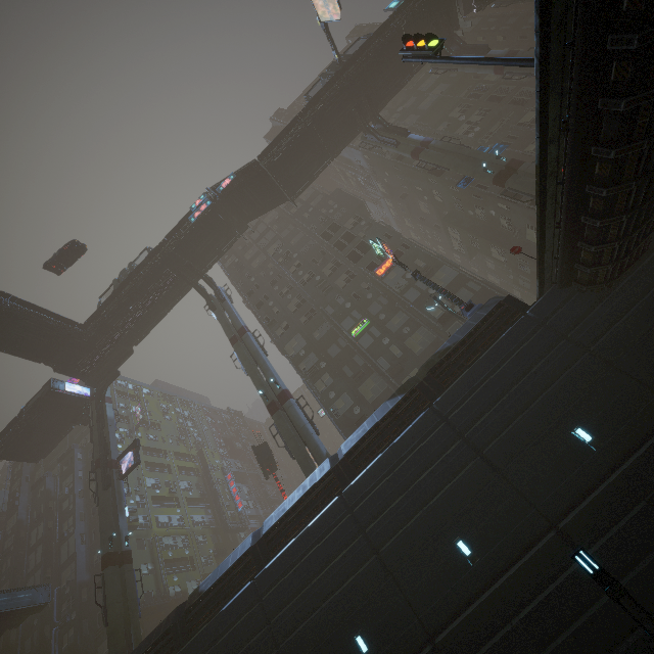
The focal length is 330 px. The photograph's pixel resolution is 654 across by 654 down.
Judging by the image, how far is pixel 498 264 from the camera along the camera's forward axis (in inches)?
1533

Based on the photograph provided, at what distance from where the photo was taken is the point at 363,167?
47.4 metres

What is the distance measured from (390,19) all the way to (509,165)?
62.8 ft

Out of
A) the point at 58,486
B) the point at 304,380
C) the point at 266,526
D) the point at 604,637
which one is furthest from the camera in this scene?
the point at 58,486

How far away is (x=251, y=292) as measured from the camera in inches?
1668

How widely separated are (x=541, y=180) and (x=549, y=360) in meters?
7.44

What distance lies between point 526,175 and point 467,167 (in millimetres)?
4547

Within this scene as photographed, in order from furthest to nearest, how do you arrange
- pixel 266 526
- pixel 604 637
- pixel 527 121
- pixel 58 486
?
pixel 58 486, pixel 527 121, pixel 266 526, pixel 604 637

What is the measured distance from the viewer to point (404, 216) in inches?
1948

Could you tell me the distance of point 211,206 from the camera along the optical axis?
34.2 metres

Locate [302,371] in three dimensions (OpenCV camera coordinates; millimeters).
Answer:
(-2389, 4422, 32531)

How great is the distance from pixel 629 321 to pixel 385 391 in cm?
1830

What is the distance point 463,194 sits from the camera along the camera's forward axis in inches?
1313

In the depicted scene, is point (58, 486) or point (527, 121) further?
point (58, 486)

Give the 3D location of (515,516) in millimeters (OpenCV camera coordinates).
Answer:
(7004, 7042, 12148)

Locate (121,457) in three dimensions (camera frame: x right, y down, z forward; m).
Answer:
(-20.06, 12.69, 31.86)

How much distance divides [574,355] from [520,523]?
6871 millimetres

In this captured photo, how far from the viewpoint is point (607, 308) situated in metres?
13.4

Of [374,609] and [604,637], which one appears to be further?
[374,609]

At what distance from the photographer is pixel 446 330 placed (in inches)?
1059

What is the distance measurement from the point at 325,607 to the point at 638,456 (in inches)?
520

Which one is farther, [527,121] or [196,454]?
[196,454]

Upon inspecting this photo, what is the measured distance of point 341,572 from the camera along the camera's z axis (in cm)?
1398
